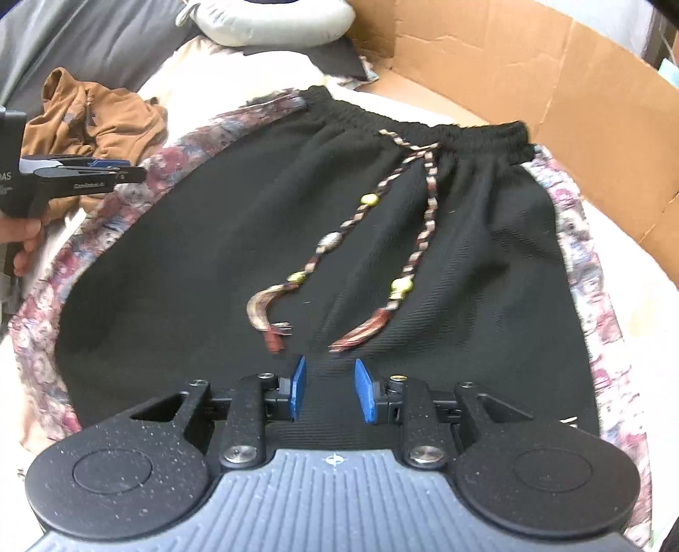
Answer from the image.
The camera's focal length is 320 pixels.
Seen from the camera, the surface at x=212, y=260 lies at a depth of 10 inches.
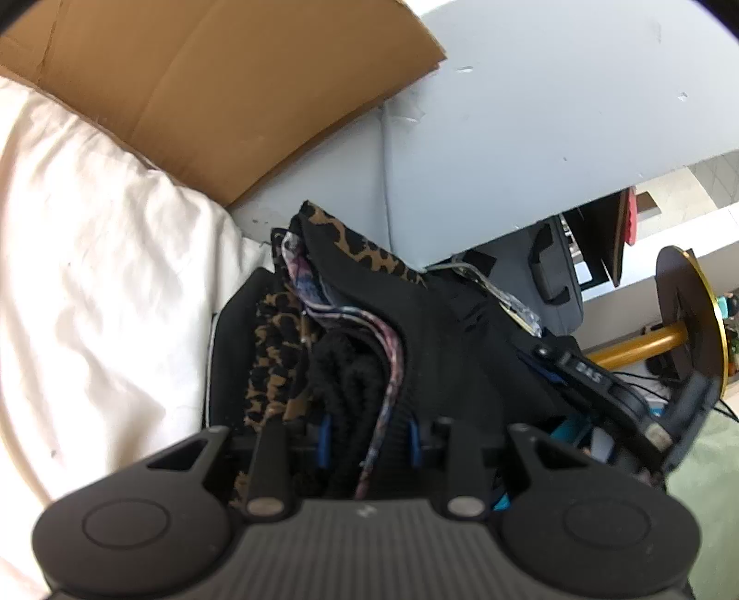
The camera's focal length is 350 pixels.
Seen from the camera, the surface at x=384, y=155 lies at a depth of 10 inches.
